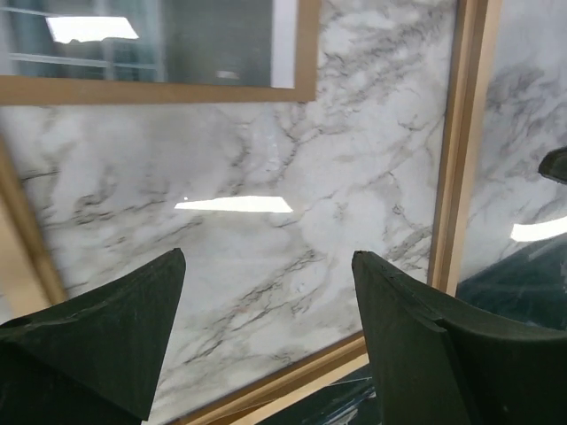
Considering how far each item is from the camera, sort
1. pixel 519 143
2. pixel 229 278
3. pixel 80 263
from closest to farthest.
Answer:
pixel 80 263 → pixel 229 278 → pixel 519 143

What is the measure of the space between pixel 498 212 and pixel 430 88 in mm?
184

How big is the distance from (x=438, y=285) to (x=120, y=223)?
307 mm

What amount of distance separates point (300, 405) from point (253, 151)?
252 mm

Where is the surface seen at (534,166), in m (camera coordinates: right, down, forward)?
(0.274, -0.056, 0.377)

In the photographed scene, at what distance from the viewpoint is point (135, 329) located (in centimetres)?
9.8

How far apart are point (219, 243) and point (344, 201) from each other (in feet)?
0.33

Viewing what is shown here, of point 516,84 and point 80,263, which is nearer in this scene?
point 80,263

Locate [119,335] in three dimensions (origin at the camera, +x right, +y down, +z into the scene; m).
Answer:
(-0.043, 0.030, 0.088)

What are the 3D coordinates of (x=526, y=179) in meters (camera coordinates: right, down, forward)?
(0.266, -0.041, 0.379)

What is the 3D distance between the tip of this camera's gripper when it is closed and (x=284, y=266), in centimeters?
11.7

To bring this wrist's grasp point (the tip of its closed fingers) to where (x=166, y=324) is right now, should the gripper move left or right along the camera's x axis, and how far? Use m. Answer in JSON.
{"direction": "left", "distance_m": 0.037}

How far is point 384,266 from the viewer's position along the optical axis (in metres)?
0.12

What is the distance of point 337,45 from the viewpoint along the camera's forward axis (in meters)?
0.22

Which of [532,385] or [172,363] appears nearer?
[532,385]

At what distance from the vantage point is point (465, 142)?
0.28m

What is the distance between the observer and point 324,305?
29.9 centimetres

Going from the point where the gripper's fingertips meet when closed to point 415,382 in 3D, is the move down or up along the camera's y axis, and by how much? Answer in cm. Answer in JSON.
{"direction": "down", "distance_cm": 2.2}

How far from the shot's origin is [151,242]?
0.21 m

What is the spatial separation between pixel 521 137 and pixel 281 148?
0.27 meters

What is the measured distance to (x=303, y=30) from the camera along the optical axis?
20.5cm

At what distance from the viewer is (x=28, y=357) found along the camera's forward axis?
56 mm

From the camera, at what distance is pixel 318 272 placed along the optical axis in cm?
28.2

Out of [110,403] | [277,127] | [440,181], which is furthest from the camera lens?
[440,181]

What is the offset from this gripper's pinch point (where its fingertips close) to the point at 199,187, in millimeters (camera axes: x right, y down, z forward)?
(-46, -37, 63)

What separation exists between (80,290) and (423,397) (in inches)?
7.62
